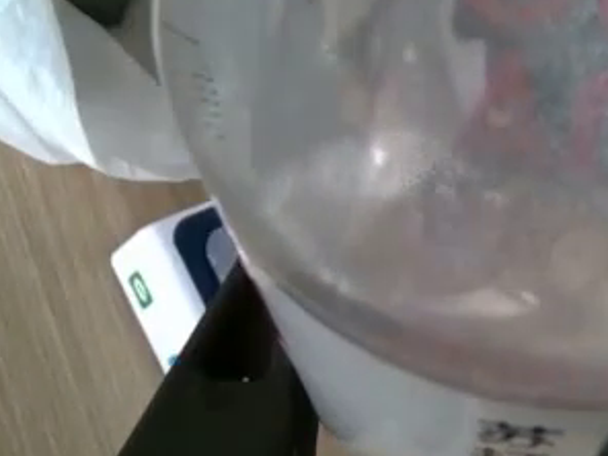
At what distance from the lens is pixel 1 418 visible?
12.38 inches

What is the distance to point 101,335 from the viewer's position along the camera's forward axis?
0.34m

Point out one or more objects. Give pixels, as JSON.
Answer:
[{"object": "scanner", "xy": [169, 270]}, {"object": "bottle", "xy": [600, 146]}]

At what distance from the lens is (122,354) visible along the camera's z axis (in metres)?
0.34

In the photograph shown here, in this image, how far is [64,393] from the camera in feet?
1.07

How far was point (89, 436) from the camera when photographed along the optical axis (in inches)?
12.81

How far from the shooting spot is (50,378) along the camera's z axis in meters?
0.33
